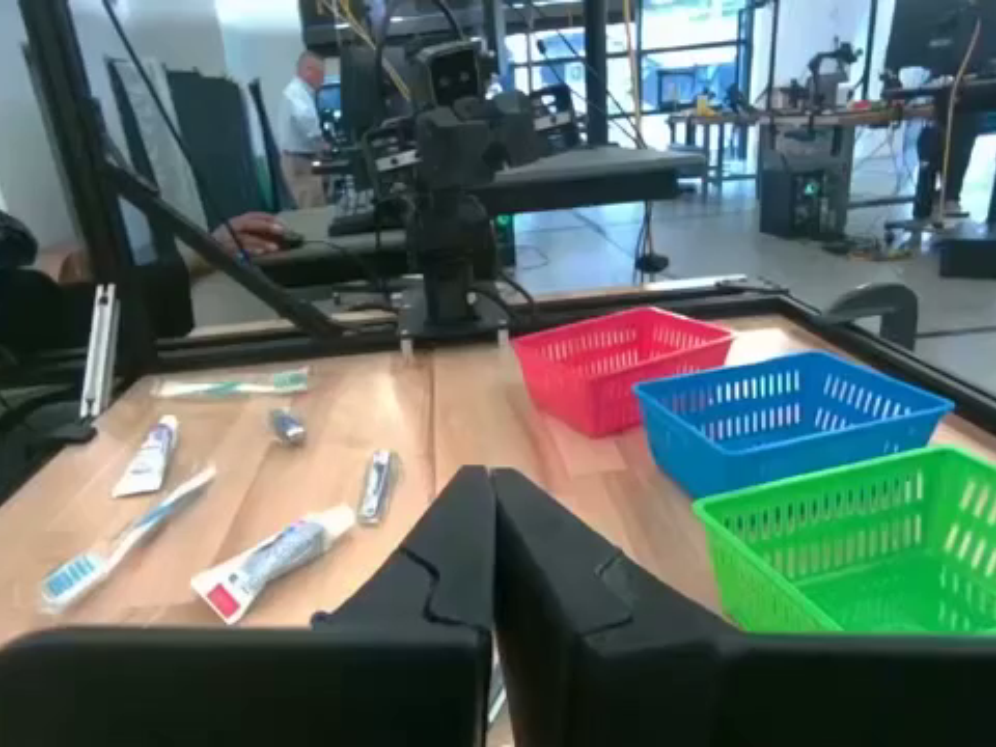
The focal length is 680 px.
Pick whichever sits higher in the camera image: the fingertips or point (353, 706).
the fingertips
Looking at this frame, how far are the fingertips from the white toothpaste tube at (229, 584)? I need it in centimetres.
30.2 centimetres
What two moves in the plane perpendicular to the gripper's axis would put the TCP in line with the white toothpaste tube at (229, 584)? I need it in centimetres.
left by 12.4 centimetres, down by 17.9 centimetres
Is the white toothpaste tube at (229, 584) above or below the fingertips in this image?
below
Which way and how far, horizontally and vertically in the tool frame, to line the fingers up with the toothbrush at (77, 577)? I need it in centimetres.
left by 21.9 centimetres, down by 18.9 centimetres
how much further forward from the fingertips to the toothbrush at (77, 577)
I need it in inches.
9.0 inches
